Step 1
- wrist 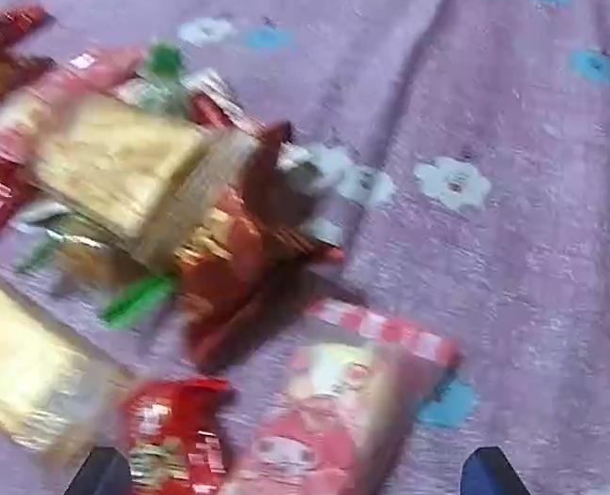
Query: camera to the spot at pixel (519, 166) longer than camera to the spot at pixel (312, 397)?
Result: Yep
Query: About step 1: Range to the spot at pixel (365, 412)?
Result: 0.131 metres
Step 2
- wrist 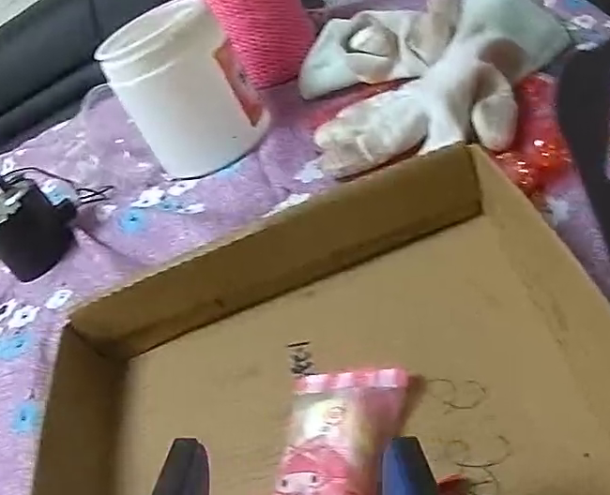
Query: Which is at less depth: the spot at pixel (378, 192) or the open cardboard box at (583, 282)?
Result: The open cardboard box at (583, 282)
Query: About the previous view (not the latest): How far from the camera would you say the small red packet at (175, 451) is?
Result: 0.134 metres
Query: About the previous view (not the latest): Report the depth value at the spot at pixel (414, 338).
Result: 0.150 metres
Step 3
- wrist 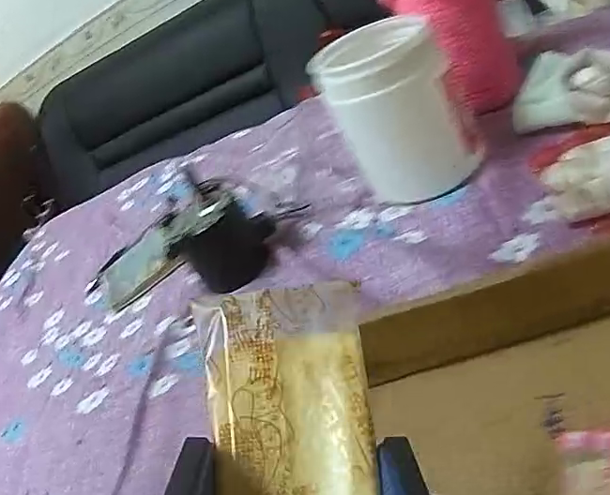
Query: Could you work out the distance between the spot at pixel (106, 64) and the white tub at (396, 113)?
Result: 1.469 metres
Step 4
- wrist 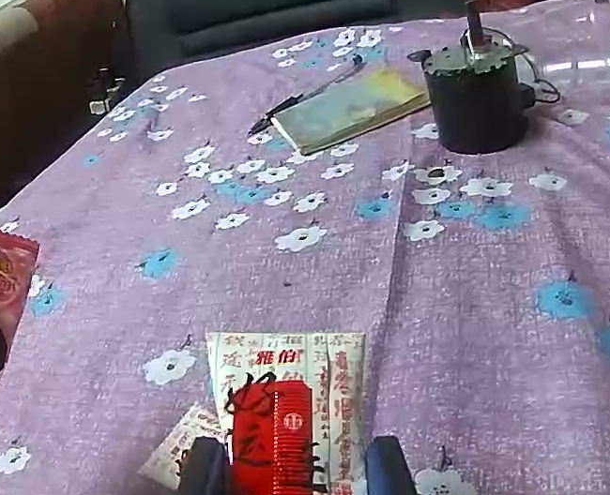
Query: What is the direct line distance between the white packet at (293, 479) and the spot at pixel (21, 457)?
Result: 0.194 metres
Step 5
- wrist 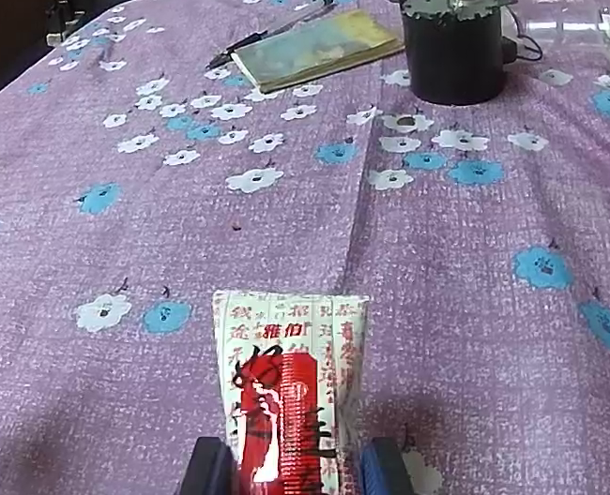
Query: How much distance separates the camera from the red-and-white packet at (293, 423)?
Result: 0.115 metres
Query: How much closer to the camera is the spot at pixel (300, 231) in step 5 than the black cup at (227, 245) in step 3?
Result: 0.147 metres
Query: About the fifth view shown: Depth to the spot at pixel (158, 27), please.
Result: 0.533 metres
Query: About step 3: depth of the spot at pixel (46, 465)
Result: 0.343 metres
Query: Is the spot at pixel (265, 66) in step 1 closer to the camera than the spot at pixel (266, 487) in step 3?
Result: Nope
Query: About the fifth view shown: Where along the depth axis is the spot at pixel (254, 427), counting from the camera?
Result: 0.116 metres
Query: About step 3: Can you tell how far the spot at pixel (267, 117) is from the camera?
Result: 1.383 metres
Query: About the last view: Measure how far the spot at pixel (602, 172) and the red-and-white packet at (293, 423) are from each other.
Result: 0.201 metres
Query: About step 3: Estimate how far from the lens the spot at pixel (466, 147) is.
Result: 0.365 metres
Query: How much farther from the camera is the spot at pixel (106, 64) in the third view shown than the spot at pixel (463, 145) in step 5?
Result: 1.304 metres
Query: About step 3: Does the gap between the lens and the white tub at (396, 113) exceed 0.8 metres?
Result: Nope
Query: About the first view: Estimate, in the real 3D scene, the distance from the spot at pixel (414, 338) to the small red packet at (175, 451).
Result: 0.068 metres
